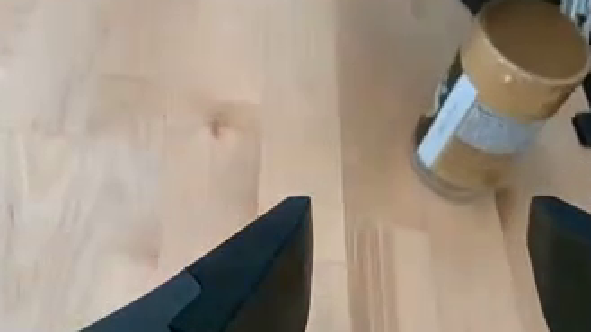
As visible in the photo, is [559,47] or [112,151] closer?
[559,47]

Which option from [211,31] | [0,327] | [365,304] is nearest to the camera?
[0,327]

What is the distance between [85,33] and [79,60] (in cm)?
2.1

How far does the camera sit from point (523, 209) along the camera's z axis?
340 mm

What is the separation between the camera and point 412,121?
1.190 ft

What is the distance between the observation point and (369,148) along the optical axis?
1.138ft

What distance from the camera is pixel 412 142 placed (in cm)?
35.1

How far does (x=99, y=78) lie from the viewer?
343 mm

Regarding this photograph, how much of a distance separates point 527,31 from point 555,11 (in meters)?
0.021

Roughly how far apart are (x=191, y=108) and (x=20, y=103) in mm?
88

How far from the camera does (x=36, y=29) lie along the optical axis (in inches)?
13.96

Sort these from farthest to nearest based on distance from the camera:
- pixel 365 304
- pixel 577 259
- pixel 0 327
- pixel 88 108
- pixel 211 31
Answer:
pixel 211 31
pixel 88 108
pixel 365 304
pixel 0 327
pixel 577 259

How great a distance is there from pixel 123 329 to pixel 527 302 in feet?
0.950

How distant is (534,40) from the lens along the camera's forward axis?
0.908 feet

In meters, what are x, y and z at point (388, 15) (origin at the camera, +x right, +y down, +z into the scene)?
(0.068, -0.109, 0.409)

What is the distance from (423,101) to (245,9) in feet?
0.437

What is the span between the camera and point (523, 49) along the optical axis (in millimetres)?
275

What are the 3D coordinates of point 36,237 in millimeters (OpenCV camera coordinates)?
(-120, 33, 291)

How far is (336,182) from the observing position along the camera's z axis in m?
0.331

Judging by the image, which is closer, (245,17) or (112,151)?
(112,151)

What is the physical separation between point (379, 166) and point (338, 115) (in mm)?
41

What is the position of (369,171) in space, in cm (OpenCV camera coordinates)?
(4.4, 0.3, 33.8)

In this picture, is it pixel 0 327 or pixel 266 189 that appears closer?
pixel 0 327
